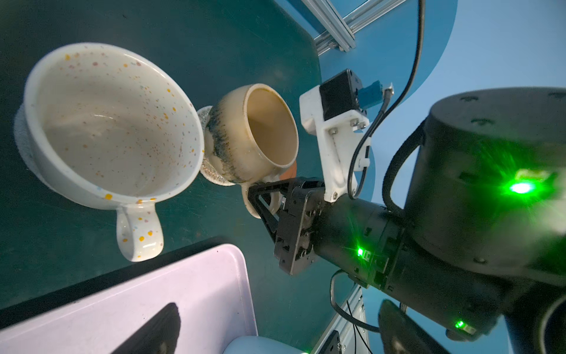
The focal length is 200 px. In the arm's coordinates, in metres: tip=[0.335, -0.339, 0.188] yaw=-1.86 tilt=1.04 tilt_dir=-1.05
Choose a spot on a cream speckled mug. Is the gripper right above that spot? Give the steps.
Cream speckled mug: at (107, 122)
Spot straight below the gripper: (148, 274)
Error right in the image ≈ -0.050 m
Error up in the image ≈ 0.131 m
Image right, in the arm's axes = (cos(yaw), sin(yaw)) = (cos(-1.86), sin(-1.86)) = (-0.285, -0.958)
Image up, in the arm's axes = (-sin(yaw), cos(yaw)) = (0.958, -0.285)
Move = error right × image right + error up × image up = -0.050 × (-0.285, -0.958) + 0.131 × (0.958, -0.285) = (0.140, 0.011) m
Goal = tip + move = (0.335, -0.339) + (0.140, 0.011) = (0.475, -0.328) m
Length of the move = √(0.140² + 0.011²) = 0.140 m
Lined up (within 0.02 m)? 0.140 ≥ 0.02, so no
